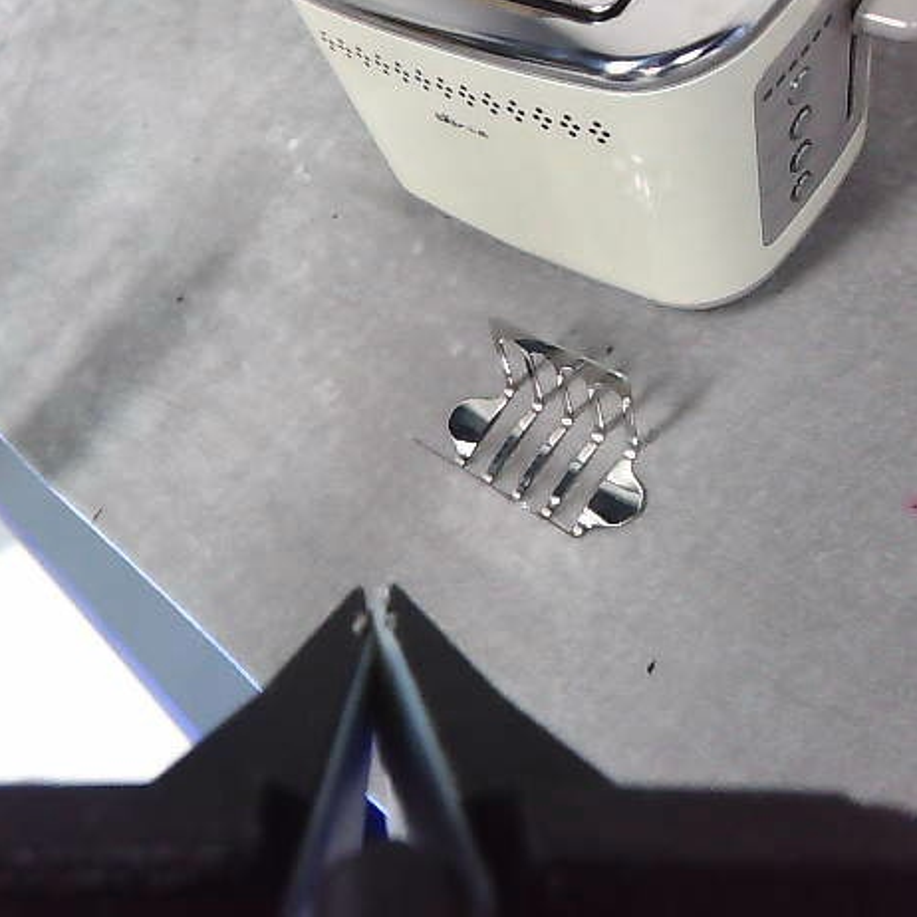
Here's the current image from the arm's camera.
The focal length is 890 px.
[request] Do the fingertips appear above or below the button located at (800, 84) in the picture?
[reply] Below
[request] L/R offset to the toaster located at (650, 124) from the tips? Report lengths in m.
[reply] Right by 0.100 m
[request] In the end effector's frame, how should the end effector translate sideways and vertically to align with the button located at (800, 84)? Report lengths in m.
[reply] Right by 0.162 m, up by 0.074 m
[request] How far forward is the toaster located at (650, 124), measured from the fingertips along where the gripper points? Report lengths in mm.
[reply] 247 mm
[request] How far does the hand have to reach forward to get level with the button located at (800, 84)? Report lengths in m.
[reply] 0.266 m
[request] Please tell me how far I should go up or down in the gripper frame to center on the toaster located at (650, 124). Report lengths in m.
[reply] Up by 0.060 m
